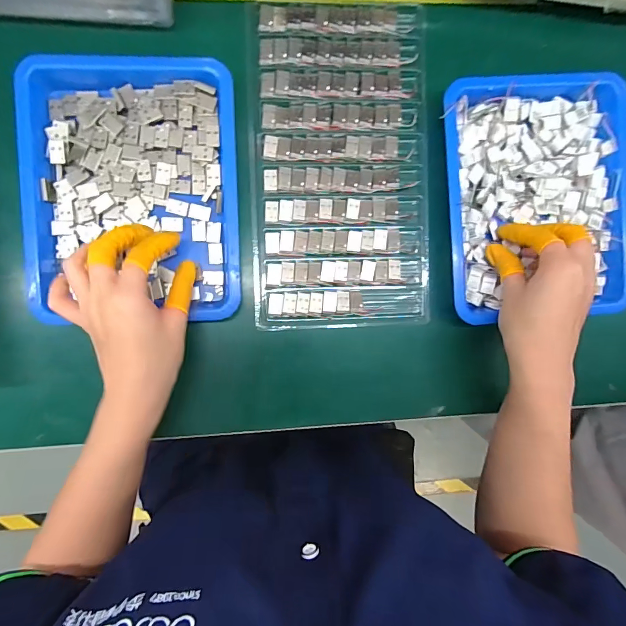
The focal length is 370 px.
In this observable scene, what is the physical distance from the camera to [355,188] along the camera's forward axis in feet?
1.143

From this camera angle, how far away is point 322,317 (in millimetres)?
347

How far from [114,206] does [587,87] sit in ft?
1.430

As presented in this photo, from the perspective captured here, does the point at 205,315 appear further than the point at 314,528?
Yes

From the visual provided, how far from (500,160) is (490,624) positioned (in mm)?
350

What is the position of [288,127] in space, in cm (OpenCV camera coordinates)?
(-2.5, -16.6, 34.0)

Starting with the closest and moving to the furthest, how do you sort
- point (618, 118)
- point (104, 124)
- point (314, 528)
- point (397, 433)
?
point (314, 528) → point (104, 124) → point (618, 118) → point (397, 433)

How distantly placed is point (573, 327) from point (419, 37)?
28.8cm

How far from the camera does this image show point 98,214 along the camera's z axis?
311 millimetres

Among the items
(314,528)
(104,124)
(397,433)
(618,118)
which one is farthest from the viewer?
(397,433)

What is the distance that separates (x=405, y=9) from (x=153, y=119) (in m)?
0.250

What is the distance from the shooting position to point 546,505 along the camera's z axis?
32.7 centimetres

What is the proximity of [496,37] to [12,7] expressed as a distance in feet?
1.422

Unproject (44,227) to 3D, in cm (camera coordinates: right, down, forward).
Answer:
(-22.9, -7.2, 29.9)

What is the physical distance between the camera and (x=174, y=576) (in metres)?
0.200

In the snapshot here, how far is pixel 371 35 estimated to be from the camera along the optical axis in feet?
1.149

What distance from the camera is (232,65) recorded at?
0.347 m

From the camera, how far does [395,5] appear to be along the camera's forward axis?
0.356m

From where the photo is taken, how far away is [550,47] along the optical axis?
39.4 centimetres

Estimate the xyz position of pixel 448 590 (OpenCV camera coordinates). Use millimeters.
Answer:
(71, 148, 199)

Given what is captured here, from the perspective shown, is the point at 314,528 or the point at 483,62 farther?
the point at 483,62

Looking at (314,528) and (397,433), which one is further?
(397,433)

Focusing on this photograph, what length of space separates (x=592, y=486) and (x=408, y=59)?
621 millimetres
